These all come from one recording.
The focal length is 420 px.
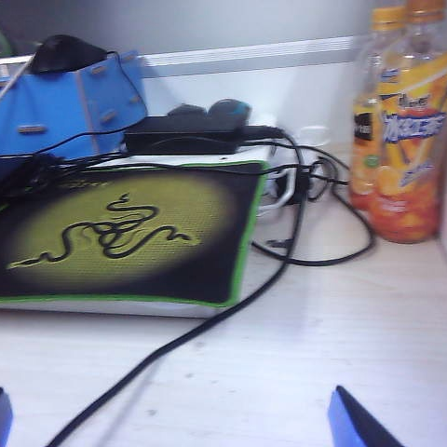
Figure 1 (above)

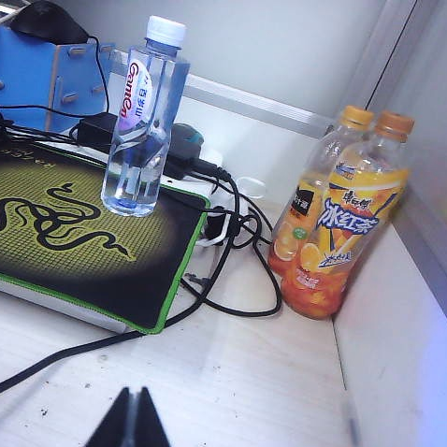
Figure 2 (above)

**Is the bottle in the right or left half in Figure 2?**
left

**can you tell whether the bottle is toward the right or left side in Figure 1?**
right

